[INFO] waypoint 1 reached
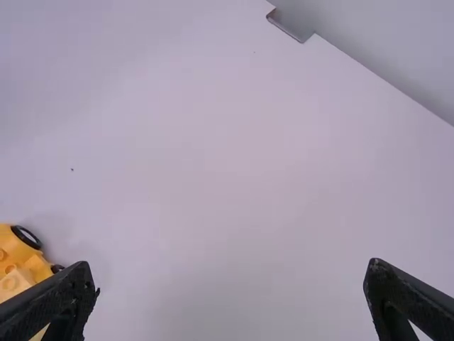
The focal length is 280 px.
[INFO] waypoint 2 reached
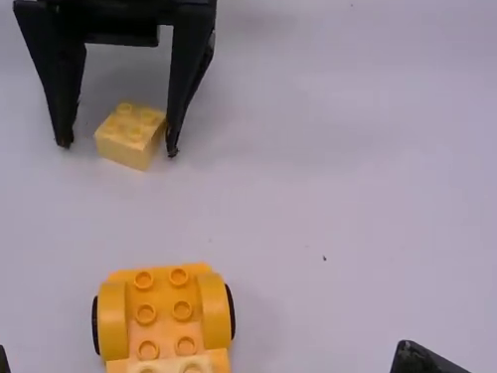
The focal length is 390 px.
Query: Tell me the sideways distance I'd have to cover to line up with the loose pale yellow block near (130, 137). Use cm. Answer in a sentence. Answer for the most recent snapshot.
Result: I'd say 4.2 centimeters to the left.
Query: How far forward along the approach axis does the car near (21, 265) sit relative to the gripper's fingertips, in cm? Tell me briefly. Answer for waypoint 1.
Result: About 9.1 centimeters.
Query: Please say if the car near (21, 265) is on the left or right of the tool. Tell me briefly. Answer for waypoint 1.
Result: Left, I think.
